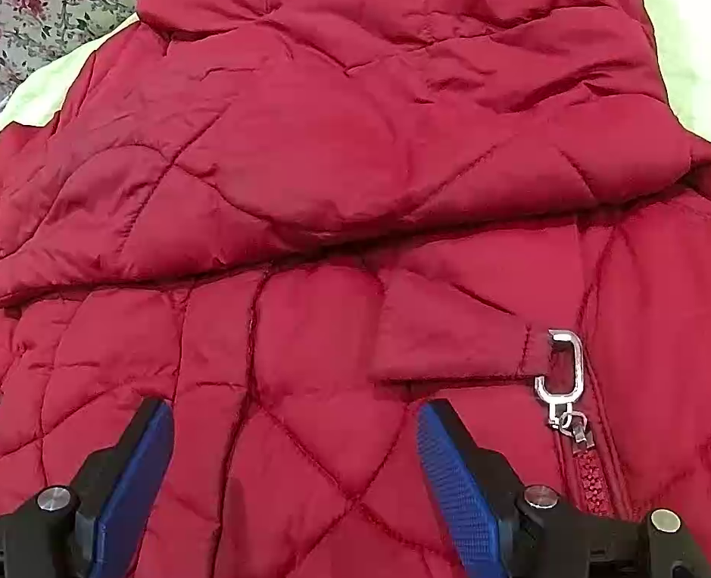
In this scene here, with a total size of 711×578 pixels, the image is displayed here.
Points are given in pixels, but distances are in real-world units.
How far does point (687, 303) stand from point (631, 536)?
7.9 centimetres

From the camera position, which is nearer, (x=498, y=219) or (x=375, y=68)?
(x=498, y=219)

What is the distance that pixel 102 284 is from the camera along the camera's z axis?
218mm

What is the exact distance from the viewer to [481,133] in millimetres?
172

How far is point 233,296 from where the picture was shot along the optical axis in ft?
0.62

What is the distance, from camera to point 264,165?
18.2 centimetres

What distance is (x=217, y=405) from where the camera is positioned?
0.556ft

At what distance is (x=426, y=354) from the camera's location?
0.14m

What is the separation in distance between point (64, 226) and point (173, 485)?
16.0cm

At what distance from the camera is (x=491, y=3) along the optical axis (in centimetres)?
17.8

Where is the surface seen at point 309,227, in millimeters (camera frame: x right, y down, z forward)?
(-17, -23, 172)

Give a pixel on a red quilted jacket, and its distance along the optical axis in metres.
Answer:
(359, 235), 0.171 metres

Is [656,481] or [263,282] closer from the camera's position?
[656,481]

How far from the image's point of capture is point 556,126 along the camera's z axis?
16.0cm

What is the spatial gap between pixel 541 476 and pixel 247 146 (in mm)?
166

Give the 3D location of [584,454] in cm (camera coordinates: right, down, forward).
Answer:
(6.8, 4.7, 11.8)

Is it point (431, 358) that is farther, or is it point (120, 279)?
point (120, 279)

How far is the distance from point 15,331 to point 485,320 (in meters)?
0.27
